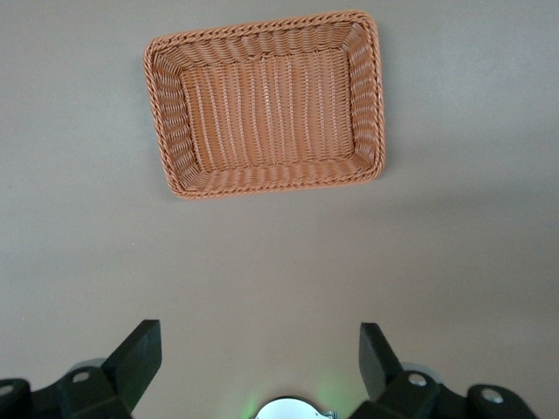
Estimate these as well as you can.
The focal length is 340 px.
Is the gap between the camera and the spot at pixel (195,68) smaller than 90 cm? yes
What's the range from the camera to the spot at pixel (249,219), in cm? 61.3 cm.
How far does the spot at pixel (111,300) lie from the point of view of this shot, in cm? About 66.4 cm from the camera.
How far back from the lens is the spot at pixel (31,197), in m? About 0.619 m.
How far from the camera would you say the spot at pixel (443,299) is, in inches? 24.9 in.
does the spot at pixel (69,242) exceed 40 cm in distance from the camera yes
